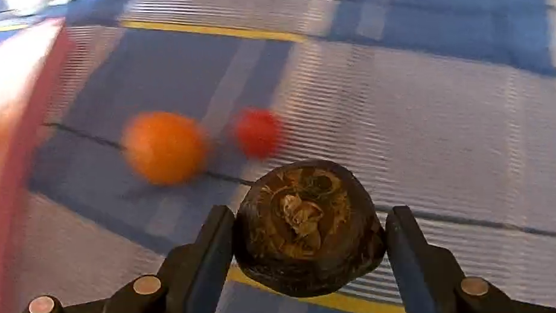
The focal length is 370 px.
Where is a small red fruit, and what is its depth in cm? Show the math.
Pixel: (259, 132)
Endpoints: (233, 130), (284, 137)
Span in pixels = √((284 − 233)² + (137 − 130)²) = 51 px
True span ≈ 2.5 cm
Depth = focal length × true span / span in pixels = 370 × 2.5 / 51 = 18.1 cm
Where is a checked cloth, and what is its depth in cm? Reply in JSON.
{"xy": [439, 86], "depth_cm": 20.3}
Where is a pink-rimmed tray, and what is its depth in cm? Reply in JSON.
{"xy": [16, 140], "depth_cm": 18.8}
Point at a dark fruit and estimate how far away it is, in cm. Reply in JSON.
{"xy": [310, 246], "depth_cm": 10.1}
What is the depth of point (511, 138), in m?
0.175
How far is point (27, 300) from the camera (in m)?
0.142
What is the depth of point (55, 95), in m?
0.240
